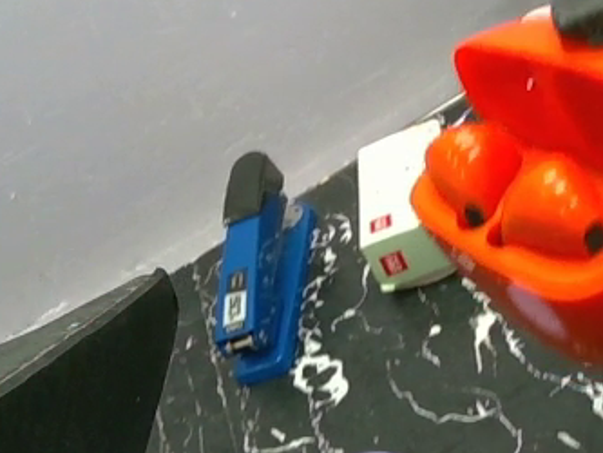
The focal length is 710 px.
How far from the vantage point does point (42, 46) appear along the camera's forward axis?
471mm

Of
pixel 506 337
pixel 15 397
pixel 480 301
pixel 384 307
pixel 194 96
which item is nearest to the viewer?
pixel 15 397

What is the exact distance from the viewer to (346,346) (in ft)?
1.218

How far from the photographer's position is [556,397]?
0.285 meters

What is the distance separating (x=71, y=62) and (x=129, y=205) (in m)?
0.108

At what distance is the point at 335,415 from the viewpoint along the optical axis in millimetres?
338

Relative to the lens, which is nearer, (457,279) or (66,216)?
(457,279)

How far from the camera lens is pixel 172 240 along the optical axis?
1.792 feet

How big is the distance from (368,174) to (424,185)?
0.305 meters

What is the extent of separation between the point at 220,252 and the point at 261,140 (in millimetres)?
91

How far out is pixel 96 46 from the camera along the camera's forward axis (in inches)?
18.90

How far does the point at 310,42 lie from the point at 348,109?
5.9cm

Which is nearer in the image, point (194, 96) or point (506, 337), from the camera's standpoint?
point (506, 337)

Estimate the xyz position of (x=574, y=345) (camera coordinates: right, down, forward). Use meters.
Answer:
(0.039, 0.017, 0.097)

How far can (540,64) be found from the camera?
0.097 m

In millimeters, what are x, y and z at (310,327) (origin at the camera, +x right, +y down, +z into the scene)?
(6, 56, 399)

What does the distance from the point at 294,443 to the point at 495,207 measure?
0.844 feet

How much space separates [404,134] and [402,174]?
48 mm

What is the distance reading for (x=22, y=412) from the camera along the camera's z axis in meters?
0.096

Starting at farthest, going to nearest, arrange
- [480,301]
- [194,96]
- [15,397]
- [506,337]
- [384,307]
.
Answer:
1. [194,96]
2. [384,307]
3. [480,301]
4. [506,337]
5. [15,397]

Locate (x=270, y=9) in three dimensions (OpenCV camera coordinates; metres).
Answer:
(-0.021, -0.152, 0.499)

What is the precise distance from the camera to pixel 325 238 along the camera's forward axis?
18.15 inches

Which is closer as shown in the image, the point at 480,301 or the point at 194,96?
the point at 480,301
